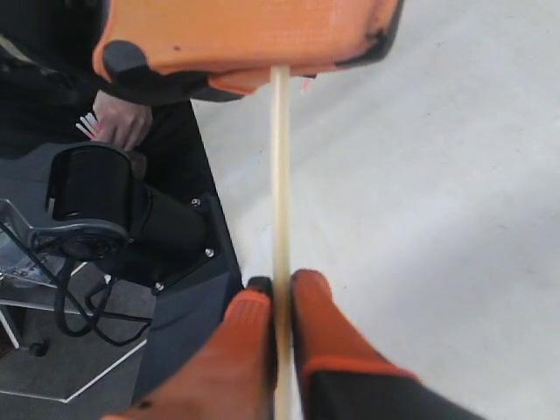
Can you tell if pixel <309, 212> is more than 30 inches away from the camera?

nope

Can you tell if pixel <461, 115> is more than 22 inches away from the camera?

nope

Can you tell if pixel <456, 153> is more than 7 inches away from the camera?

yep

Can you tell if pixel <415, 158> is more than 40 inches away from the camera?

nope

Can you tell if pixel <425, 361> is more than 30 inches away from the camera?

nope

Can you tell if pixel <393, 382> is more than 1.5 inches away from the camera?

yep

